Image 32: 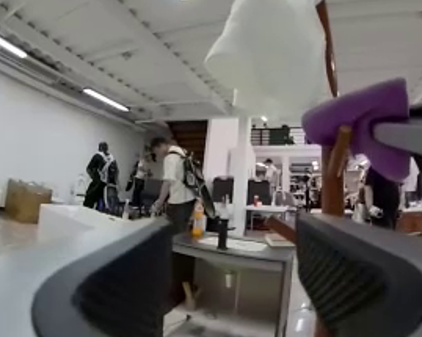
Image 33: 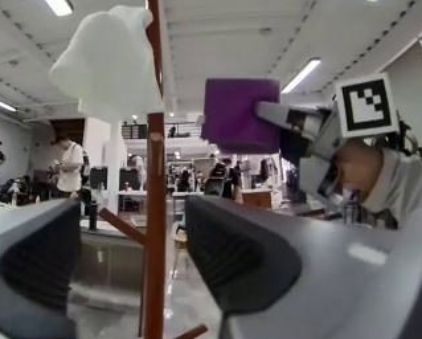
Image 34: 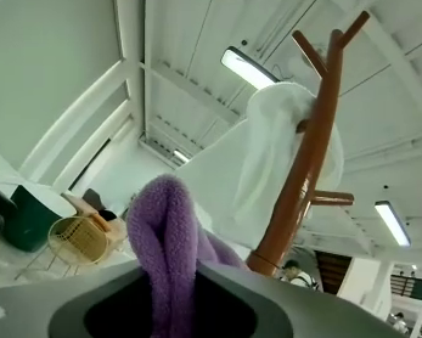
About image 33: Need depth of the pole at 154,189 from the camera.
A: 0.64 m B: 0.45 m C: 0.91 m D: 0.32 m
D: 0.32 m
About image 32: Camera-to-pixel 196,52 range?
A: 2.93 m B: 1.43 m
A: 2.93 m
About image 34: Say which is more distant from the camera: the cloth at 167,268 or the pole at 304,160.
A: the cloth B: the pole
B: the pole
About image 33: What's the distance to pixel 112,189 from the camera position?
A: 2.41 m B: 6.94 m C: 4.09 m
C: 4.09 m
